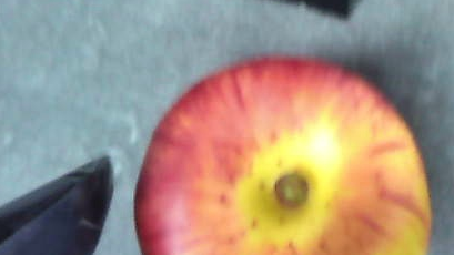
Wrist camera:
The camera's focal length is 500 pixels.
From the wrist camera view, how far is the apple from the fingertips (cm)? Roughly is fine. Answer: 3 centimetres
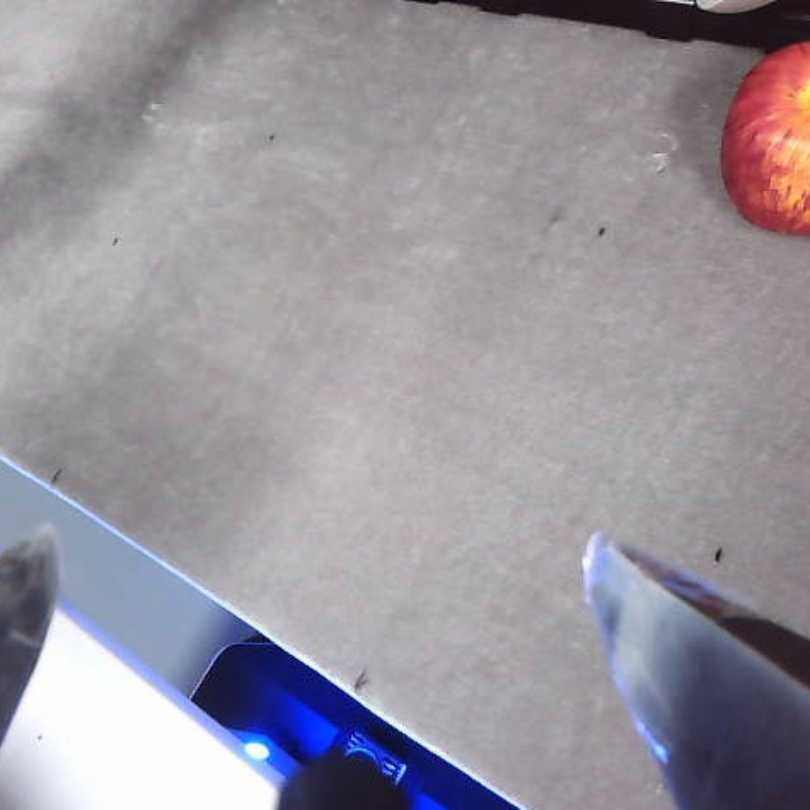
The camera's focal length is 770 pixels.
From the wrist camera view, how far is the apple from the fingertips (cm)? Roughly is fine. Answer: 29 centimetres
